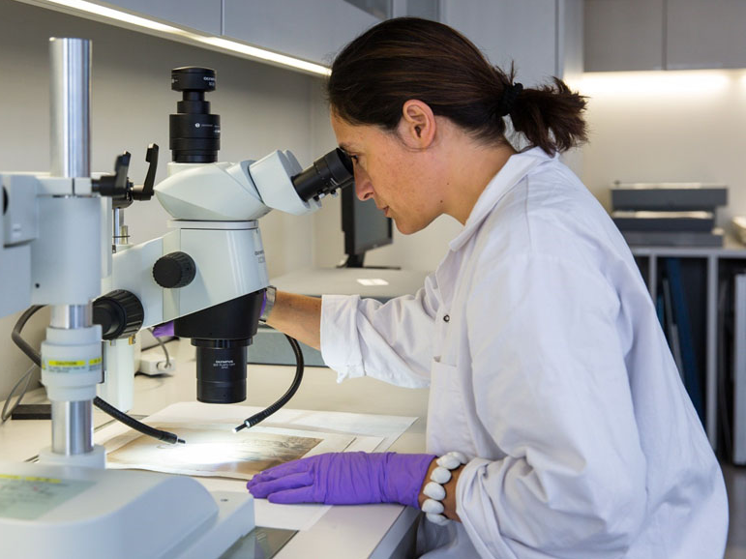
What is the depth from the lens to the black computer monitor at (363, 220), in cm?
255.1
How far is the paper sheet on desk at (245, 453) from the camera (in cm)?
127.0
